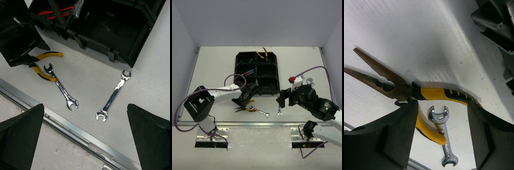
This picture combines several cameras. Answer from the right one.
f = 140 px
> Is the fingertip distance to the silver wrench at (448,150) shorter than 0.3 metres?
yes
